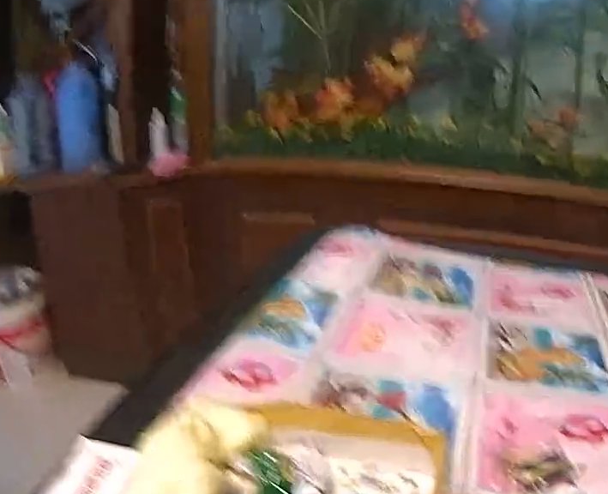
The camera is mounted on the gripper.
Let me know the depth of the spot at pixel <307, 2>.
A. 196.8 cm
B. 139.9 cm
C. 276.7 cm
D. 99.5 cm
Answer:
B
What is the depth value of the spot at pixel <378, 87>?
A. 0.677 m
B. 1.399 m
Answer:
B
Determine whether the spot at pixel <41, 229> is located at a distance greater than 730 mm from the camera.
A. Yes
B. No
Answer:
A
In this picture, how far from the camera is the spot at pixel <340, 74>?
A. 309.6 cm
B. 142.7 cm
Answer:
B
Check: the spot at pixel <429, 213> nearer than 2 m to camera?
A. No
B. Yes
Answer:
B
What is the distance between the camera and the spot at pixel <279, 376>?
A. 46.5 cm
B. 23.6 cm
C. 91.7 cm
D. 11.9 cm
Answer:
A
